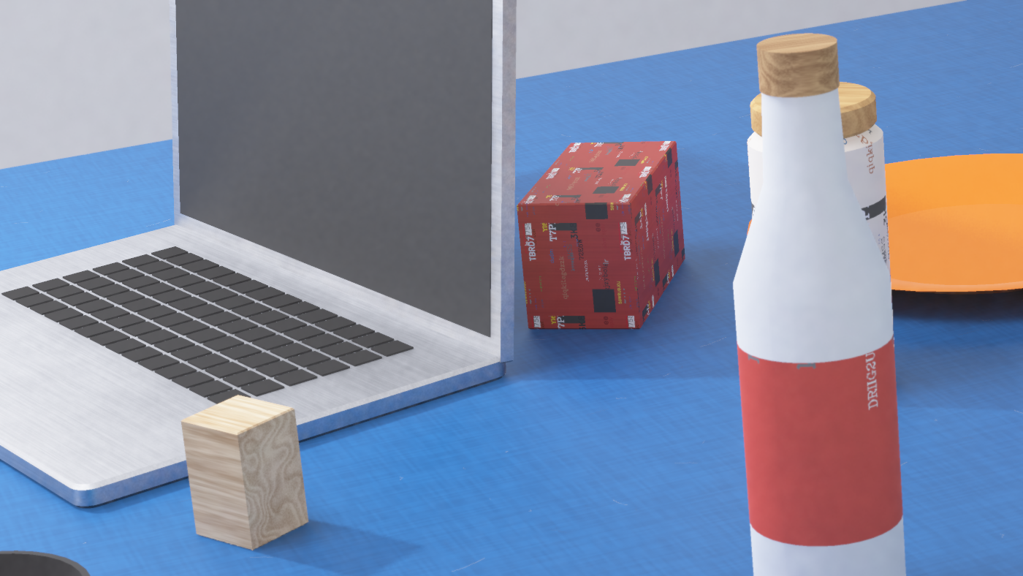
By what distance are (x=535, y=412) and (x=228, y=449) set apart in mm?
195

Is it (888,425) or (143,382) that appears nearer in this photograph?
(888,425)

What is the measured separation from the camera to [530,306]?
1464 millimetres

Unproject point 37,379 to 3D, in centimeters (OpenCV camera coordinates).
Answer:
(-24.3, 4.7, 142.9)

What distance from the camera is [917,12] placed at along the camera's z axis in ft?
6.83

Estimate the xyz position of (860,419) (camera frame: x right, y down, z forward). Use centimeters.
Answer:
(13.2, 5.0, 105.6)

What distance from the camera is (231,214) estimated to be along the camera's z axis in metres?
1.61

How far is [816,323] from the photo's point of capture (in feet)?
3.42

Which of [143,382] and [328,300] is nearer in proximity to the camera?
[143,382]

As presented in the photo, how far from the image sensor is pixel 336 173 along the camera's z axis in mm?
1507

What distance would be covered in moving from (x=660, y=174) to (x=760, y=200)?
1.460ft

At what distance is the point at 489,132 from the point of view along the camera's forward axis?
4.513 feet

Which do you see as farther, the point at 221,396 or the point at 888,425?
the point at 221,396

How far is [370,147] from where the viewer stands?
4.832ft

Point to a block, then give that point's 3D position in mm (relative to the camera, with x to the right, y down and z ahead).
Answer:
(245,471), at (-116, 80, 1209)

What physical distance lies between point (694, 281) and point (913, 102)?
14.73 inches

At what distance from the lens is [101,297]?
1.55 meters

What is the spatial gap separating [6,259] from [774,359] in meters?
0.75

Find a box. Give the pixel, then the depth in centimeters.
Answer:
(601,235), 144.1 centimeters
